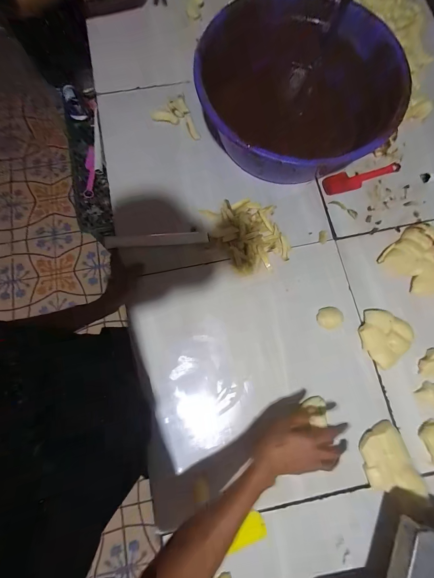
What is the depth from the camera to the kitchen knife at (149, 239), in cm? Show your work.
Opposite edges: (103, 243), (208, 237)
Physical size across the view ≈ 24.0 cm
Size in pixels = √((208 − 103)² + (243 − 237)²) = 105 px
Focal length ≈ 250 px
Depth = focal length × physical size ÷ size in pixels = 250 × 24.0 ÷ 105 = 57.1 cm
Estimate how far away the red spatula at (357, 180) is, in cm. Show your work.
Opposite edges: (322, 186), (400, 167)
Physical size across the view ≈ 19.8 cm
Size in pixels = √((400 − 322)² + (186 − 167)²) = 80 px
Depth = focal length × physical size ÷ size in pixels = 250 × 19.8 ÷ 80 = 61.9 cm
